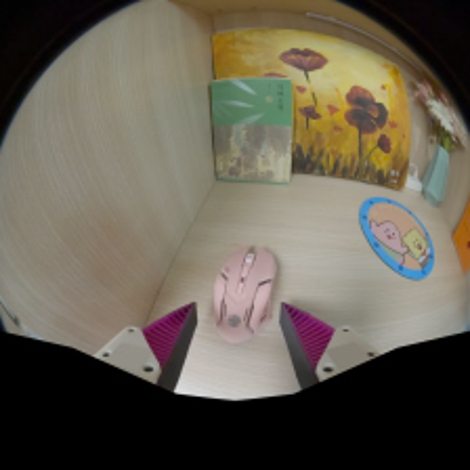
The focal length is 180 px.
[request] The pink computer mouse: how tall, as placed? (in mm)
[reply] 39 millimetres
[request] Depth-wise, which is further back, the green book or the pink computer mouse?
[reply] The green book
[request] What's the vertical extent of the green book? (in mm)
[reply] 221 millimetres
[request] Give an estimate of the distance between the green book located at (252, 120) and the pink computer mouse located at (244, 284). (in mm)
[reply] 308 millimetres
